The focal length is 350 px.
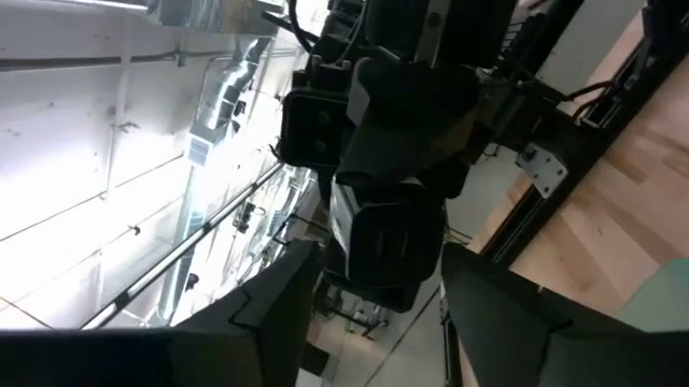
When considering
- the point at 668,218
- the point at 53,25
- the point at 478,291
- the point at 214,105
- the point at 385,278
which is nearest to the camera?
the point at 478,291

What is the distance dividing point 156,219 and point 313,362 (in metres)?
2.628

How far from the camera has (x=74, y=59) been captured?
219.9 centimetres

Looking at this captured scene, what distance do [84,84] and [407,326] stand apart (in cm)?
325.2

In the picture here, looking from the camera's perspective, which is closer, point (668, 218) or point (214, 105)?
point (668, 218)

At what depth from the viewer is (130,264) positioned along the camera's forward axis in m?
3.684

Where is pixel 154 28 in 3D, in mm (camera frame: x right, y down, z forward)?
(-1504, -1313, 2687)

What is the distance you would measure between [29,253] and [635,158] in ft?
11.100

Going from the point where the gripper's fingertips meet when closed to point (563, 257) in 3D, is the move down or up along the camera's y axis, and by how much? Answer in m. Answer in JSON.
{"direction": "down", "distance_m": 0.058}

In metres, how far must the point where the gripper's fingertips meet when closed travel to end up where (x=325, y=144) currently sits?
0.112

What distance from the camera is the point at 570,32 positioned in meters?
0.740

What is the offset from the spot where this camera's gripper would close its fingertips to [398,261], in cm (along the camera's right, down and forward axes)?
(0.7, 0.2, 0.5)

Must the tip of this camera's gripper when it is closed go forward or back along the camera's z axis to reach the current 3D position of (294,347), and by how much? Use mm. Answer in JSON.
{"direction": "back", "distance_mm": 31}

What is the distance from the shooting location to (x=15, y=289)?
8.248 feet

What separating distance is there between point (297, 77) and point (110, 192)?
134.50 inches

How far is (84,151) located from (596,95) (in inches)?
122.51

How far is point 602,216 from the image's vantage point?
0.406 meters

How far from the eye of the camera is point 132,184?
3.206 metres

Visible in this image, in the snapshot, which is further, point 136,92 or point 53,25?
point 136,92

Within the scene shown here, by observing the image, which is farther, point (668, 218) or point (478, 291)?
point (668, 218)

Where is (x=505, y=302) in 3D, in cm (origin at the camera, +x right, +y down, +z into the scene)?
(3.2, 2.1, 7.0)

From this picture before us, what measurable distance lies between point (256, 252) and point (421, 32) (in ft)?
16.486

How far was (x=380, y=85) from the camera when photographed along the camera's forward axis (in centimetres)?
15.4

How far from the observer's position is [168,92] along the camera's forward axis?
3.125 metres

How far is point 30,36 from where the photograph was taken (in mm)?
1917

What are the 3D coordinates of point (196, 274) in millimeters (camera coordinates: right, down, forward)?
(-2064, 1066, 4743)

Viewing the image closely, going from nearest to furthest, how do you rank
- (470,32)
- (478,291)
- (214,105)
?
(478,291), (470,32), (214,105)
